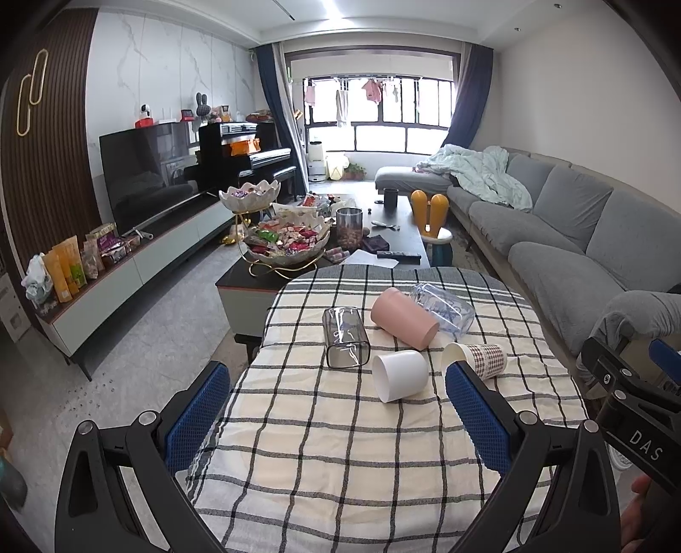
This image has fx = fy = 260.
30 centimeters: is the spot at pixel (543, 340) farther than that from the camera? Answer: yes
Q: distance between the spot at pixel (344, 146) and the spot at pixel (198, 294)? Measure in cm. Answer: roughly 396.6 centimeters
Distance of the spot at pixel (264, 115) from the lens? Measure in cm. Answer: roughly 281.0 centimeters
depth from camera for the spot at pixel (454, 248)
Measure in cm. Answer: roughly 190.1 centimeters
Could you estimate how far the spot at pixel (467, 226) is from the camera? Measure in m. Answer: roughly 1.843 meters
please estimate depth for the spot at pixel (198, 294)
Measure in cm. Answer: roughly 150.5 centimeters
